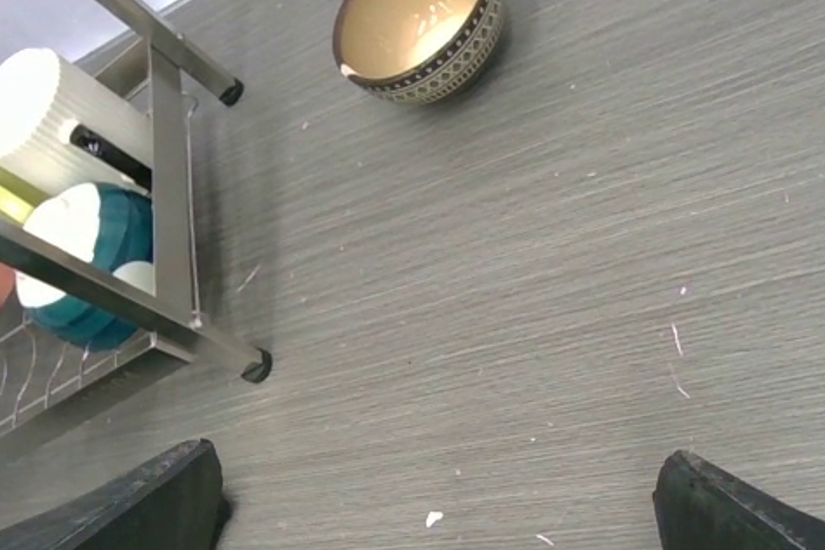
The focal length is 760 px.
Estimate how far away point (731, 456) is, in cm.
32.7
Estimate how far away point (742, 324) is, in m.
0.34
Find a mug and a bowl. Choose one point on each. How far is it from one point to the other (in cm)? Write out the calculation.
Mug: at (60, 131), depth ≈ 48.5 cm
Bowl: at (418, 23), depth ≈ 45.4 cm
Gap in the image plane ≈ 24.0 cm
Depth gap = 48.5 − 45.4 = 3.1 cm
Total distance = √(gap in the image plane² + depth gap²) = √(24.0² + 3.1²) = 24.2 cm
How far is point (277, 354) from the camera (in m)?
0.49
